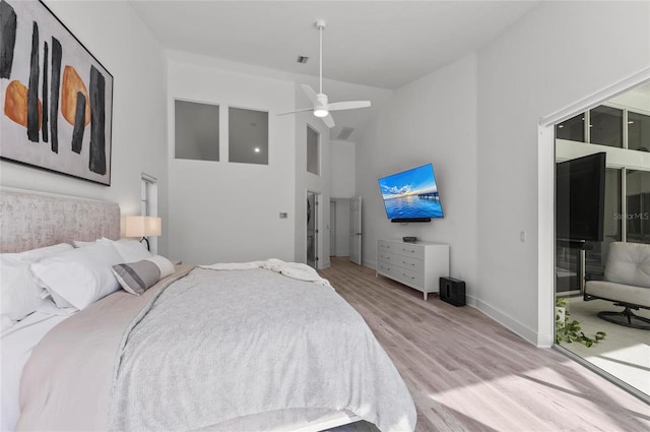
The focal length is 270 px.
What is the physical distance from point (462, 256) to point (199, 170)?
4.50 m

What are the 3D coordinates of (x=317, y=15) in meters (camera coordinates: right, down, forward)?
(-0.09, -2.37, 3.23)

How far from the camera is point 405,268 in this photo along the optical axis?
4.54 m

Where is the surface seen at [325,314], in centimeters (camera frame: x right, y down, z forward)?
(0, 56, 155)

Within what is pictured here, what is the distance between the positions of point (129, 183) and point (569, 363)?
474cm

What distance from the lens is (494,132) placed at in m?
3.41

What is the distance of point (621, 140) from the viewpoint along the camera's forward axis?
2.28m

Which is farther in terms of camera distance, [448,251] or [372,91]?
[372,91]

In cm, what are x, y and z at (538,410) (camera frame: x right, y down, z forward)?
(137, 124, 175)

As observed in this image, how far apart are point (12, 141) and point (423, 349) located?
11.0 feet

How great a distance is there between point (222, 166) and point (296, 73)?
2.09 metres

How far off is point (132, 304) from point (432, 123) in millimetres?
4633

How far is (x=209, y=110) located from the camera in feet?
16.2

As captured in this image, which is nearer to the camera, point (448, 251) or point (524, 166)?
point (524, 166)

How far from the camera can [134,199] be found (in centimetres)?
330

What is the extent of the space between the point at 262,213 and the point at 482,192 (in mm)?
3591

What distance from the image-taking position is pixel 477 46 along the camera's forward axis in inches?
145

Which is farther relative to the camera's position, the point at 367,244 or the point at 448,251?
the point at 367,244

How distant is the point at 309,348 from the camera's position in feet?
4.58

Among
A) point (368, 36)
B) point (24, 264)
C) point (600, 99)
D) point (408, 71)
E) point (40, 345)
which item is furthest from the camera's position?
point (408, 71)

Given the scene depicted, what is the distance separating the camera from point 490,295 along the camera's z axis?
11.3ft

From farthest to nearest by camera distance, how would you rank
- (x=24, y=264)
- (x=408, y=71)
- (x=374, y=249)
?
(x=374, y=249) > (x=408, y=71) > (x=24, y=264)

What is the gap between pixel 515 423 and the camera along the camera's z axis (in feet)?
5.36
